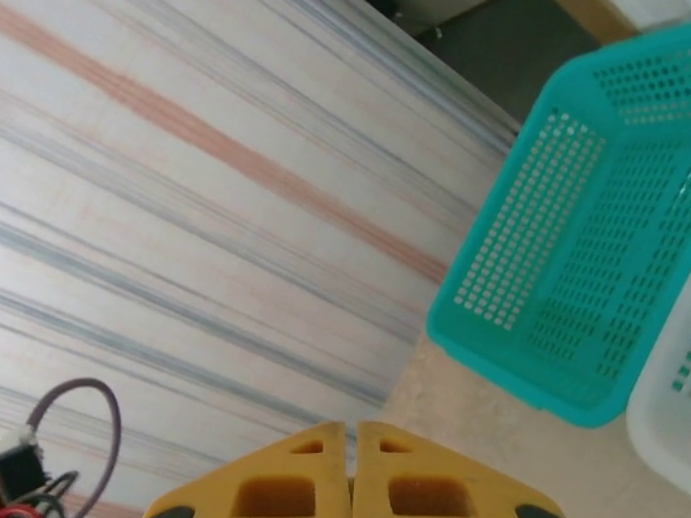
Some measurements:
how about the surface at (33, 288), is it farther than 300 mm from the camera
yes
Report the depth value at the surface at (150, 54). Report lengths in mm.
644
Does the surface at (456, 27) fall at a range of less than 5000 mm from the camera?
yes
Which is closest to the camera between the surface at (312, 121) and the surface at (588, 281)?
surface at (588, 281)
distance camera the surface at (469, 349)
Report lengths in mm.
505
